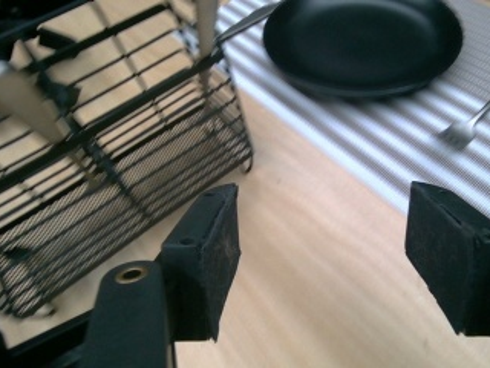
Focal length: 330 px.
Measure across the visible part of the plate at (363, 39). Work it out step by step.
True span ≈ 19.9 cm
Opposite edges: (265, 49), (460, 49)
Span in the image = 460 − 265 = 195 px
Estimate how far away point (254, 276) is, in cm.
25.0
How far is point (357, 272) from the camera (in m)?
0.246
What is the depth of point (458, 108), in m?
0.323
